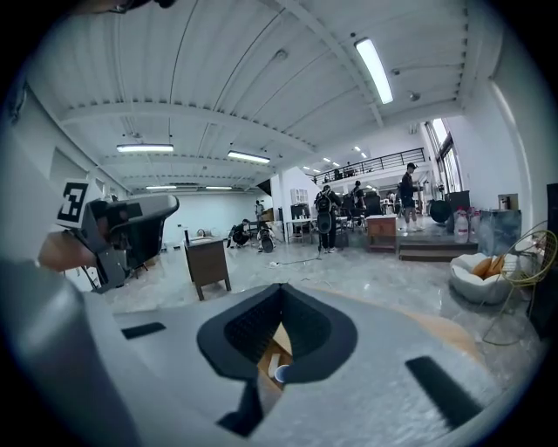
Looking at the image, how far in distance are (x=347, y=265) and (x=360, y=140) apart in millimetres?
2819

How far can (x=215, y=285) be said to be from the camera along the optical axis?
1844 mm

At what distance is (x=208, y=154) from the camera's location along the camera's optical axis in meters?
3.146

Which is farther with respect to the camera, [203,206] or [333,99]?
[203,206]

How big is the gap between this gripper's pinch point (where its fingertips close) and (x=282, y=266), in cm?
253.1

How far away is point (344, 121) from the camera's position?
2.311 meters

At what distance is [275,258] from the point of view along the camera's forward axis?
301.9 centimetres

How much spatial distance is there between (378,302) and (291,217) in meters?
3.916

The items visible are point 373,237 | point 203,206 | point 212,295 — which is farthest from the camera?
point 203,206

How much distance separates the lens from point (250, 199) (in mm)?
6862

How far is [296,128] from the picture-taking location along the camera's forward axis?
8.514 ft

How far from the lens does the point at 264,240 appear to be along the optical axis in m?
3.720

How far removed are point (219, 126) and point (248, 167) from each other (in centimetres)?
215.7

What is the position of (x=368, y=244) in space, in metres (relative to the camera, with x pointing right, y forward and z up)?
(2.046, 2.646, -0.605)

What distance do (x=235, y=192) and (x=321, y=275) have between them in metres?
5.812

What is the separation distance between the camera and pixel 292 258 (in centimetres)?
285.5

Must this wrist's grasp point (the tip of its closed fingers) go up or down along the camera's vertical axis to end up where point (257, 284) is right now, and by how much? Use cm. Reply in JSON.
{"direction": "down", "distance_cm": 95.4}

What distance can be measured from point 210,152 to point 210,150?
0.319ft

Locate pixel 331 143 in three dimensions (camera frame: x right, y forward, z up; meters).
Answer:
(1.400, 3.097, 1.984)

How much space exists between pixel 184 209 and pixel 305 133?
5.669 metres

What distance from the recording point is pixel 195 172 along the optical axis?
4.097 metres

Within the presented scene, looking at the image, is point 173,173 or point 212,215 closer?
point 173,173

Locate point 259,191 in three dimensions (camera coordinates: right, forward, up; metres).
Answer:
(-1.104, 7.066, 1.438)

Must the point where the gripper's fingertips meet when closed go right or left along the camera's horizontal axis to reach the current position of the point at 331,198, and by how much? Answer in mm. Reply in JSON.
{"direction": "right", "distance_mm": 1183}

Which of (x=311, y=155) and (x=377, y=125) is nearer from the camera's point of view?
(x=377, y=125)

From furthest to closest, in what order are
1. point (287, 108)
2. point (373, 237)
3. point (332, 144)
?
1. point (332, 144)
2. point (373, 237)
3. point (287, 108)

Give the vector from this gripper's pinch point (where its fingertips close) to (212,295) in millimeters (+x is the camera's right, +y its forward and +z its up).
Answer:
(-916, 1424, -1017)
